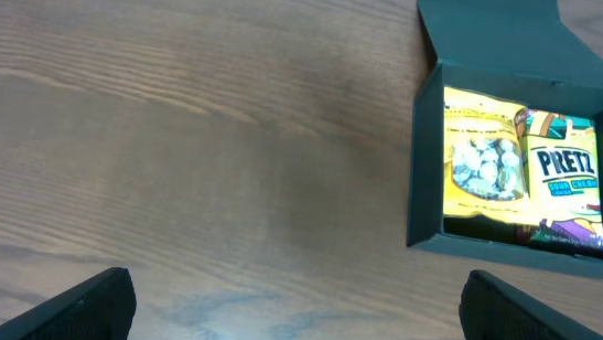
* **the container located at [424, 162] z distance from camera:** 14.7 in
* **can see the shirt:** No
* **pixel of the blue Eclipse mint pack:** Not in view
